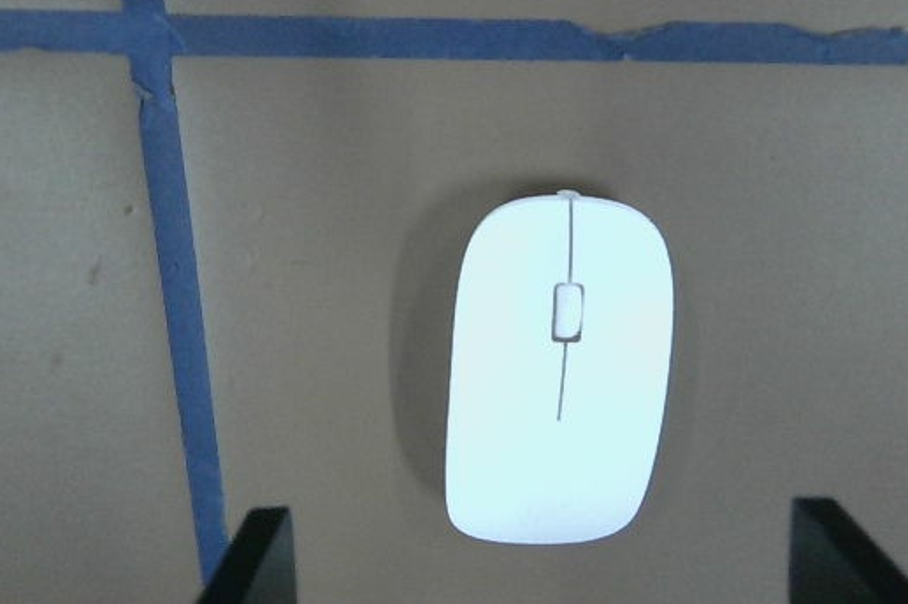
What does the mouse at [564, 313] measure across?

Somewhere near 5.7 cm.

